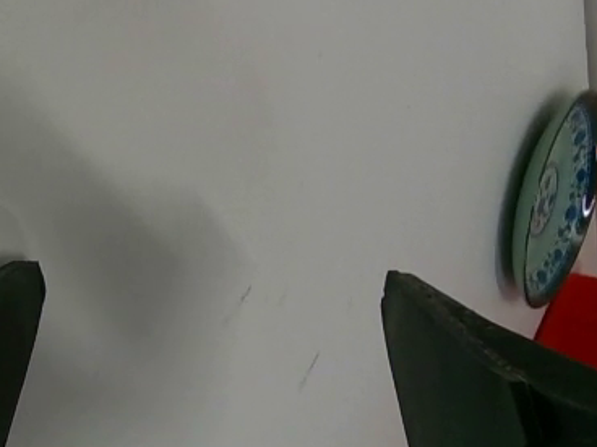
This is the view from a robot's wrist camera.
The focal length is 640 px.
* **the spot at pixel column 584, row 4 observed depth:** 17.4 inches
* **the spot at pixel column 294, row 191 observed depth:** 8.9 inches
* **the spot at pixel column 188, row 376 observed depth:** 8.0 inches
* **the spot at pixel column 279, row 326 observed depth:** 9.4 inches
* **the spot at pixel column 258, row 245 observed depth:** 8.5 inches
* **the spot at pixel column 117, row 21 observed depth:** 5.9 inches
